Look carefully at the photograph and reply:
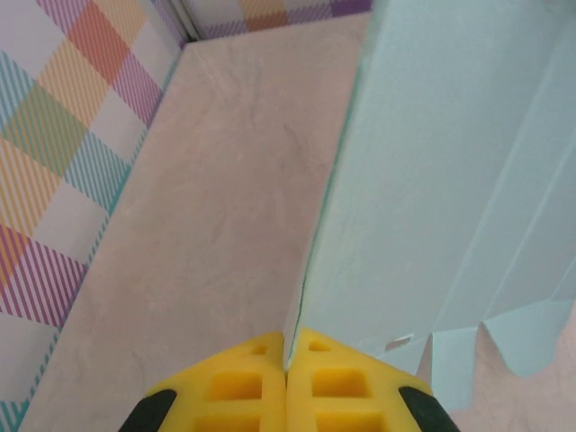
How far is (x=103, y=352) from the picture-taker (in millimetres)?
411

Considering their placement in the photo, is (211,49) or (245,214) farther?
(211,49)

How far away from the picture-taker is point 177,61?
70.1 centimetres

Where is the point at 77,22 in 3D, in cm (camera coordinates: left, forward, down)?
(29.0, 49.4, -27.4)

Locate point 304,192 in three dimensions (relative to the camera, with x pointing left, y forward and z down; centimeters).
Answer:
(-2.7, 44.1, -3.1)

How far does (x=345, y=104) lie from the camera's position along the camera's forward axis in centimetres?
49.5

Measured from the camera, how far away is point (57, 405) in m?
0.394

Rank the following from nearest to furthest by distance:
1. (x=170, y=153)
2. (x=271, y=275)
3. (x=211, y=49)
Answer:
(x=271, y=275) < (x=170, y=153) < (x=211, y=49)

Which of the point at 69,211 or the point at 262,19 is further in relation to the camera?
the point at 262,19

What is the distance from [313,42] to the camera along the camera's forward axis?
58.3 centimetres

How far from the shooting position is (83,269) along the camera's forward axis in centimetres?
49.5

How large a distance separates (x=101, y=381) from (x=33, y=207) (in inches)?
8.85

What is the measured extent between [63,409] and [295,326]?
0.442 metres

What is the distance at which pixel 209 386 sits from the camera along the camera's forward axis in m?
0.066

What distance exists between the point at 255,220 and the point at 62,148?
10.98 inches

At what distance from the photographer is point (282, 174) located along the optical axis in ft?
1.526

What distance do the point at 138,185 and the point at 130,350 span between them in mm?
244

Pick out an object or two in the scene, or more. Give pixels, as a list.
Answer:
- paper box (431, 180)
